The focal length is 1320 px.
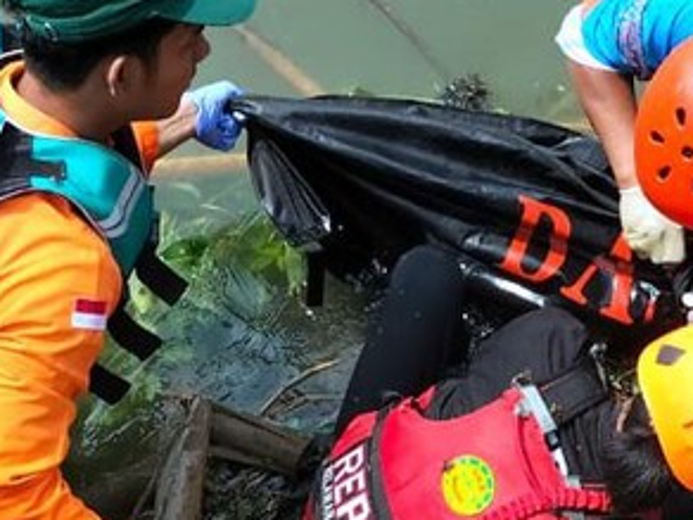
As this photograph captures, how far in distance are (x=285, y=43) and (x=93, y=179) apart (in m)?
2.91

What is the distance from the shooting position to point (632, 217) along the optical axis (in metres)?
3.22

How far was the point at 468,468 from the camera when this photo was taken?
2397mm

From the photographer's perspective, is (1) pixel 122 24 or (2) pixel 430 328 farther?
(2) pixel 430 328

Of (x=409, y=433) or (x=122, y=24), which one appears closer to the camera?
(x=122, y=24)

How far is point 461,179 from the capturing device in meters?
3.51

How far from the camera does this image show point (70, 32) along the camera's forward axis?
2082mm

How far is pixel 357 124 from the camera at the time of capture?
3.55 m

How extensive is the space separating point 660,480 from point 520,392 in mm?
305

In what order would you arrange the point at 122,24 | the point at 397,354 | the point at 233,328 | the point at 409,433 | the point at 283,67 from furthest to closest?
1. the point at 283,67
2. the point at 233,328
3. the point at 397,354
4. the point at 409,433
5. the point at 122,24

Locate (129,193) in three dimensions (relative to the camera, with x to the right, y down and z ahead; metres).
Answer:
(-0.36, -0.11, 2.27)

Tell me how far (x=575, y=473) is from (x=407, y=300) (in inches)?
33.3

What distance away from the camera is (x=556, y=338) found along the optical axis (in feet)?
8.71

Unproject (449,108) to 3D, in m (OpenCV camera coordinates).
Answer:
(0.28, -0.41, 3.59)

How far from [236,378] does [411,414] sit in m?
1.17

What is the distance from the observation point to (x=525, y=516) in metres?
2.35

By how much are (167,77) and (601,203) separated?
1562 millimetres

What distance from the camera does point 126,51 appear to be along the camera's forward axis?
215 cm

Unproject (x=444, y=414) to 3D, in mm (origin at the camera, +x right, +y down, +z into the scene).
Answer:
(195, 305, 2596)

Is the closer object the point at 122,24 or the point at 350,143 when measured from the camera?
the point at 122,24

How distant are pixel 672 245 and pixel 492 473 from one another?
107 centimetres

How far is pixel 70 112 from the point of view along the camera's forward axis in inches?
87.8

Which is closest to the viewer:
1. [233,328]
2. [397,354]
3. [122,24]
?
[122,24]
